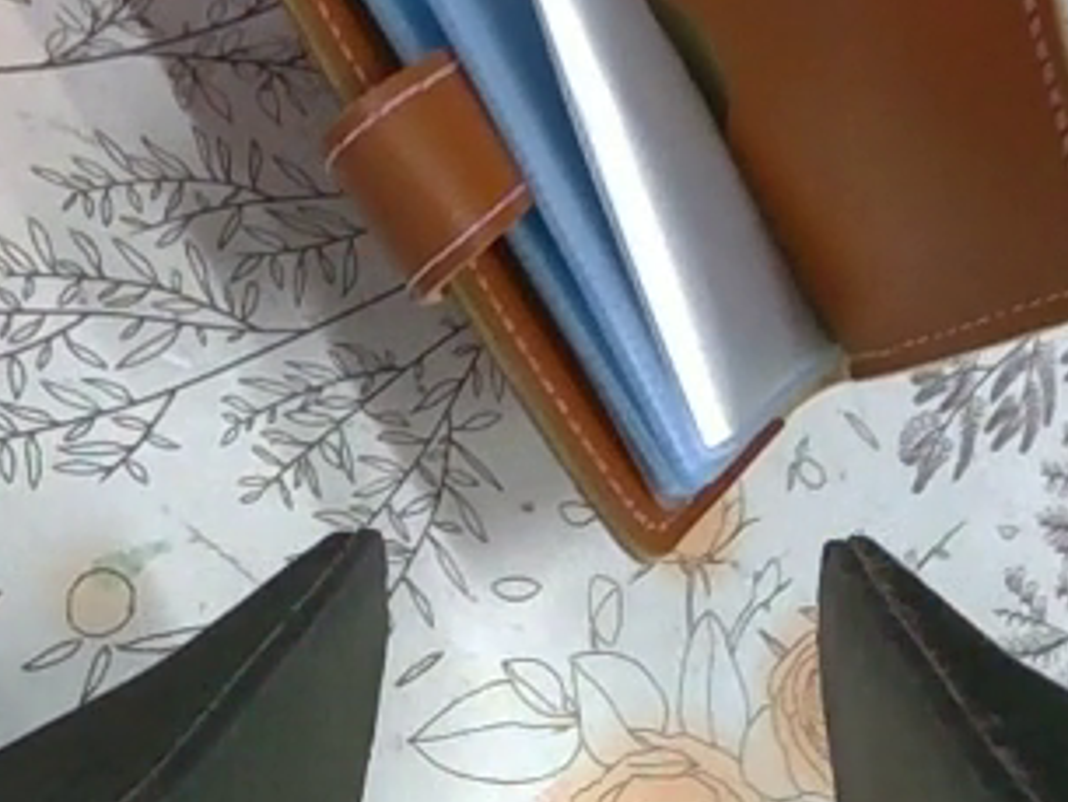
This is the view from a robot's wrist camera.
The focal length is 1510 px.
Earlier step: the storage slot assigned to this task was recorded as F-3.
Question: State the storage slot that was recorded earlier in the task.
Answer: The recorded storage slot was F-3.

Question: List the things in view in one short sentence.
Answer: There is an open brown wallet-like holder with plastic sleeves and a strap, a floral-patterned surface, and two dark gripper fingers.

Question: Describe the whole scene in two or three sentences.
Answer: A brown, wallet-like item with pale stitching lies open on a pale surface printed with leafy branches and peach flowers. Clear and bluish plastic sleeves sit inside it, and a short strap wraps over one edge. Two dark gripper fingers reach in from the lower corners.

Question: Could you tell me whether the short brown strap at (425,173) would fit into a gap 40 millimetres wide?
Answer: yes

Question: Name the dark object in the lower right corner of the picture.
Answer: It is one of the gripper's fingers.

